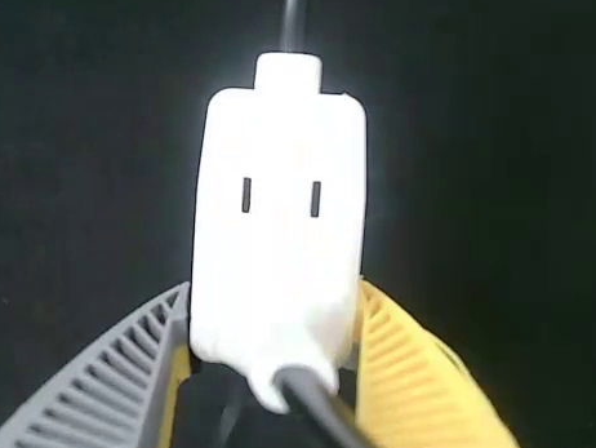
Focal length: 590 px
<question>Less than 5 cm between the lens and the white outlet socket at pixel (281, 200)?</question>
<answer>No</answer>
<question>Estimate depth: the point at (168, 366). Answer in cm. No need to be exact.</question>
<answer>Approx. 11 cm</answer>
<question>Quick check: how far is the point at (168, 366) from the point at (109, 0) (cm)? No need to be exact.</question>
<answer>Approx. 16 cm</answer>
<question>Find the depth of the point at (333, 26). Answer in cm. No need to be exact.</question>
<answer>Approx. 21 cm</answer>
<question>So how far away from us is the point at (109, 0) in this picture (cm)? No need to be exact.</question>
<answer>Approx. 21 cm</answer>
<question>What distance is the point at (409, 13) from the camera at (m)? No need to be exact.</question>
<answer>Approx. 0.22 m</answer>
